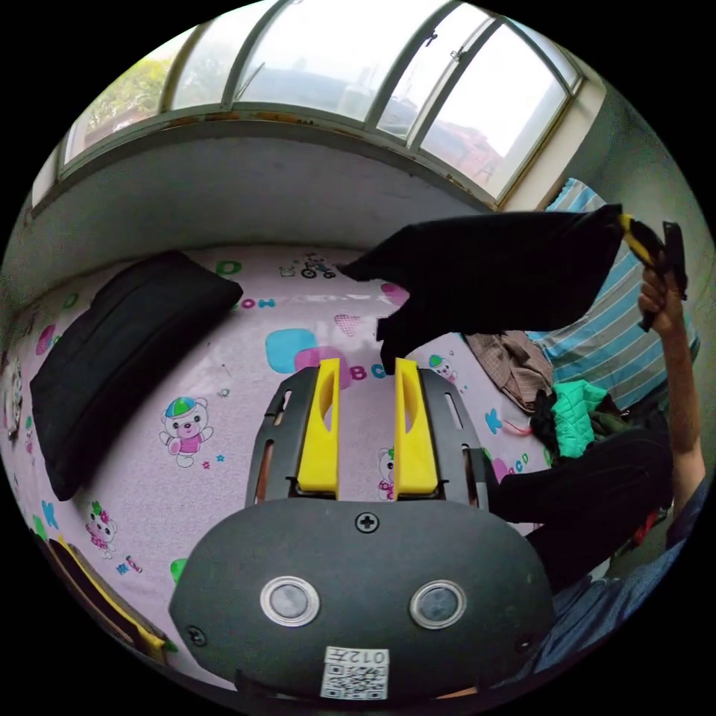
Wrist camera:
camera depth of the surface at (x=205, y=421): 12.3 inches.
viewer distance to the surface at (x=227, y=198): 17.0 inches.
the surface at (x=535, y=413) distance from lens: 24.3 inches.
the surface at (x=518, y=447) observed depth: 21.3 inches.
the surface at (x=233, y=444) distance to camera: 12.4 inches.
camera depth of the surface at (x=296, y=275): 23.3 inches.
